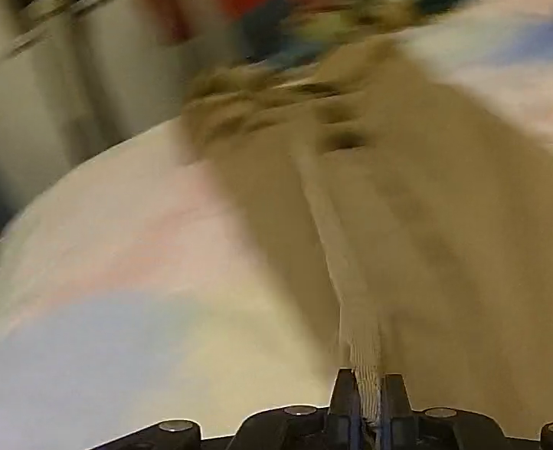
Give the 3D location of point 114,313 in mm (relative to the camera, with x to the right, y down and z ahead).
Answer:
(-130, 68, 438)

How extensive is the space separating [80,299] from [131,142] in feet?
1.060

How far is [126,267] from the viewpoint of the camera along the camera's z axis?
489mm

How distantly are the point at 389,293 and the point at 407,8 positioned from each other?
3.890ft

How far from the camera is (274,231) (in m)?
0.439

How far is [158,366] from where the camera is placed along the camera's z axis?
36.9cm

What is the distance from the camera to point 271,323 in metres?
0.362

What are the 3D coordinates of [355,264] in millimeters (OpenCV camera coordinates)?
(49, 25, 353)

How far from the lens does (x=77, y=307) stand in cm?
46.4

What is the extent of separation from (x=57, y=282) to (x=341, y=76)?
14.04 inches

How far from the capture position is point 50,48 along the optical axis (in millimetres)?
1384

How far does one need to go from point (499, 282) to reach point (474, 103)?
9.23 inches

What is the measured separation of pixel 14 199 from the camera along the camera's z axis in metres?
1.959

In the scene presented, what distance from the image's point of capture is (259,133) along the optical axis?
558 mm

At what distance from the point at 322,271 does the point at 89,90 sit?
1071 millimetres

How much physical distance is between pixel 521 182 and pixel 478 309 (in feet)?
0.389

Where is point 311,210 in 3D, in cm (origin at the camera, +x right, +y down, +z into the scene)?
(2.6, -1.1, 42.5)

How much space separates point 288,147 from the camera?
51.4cm
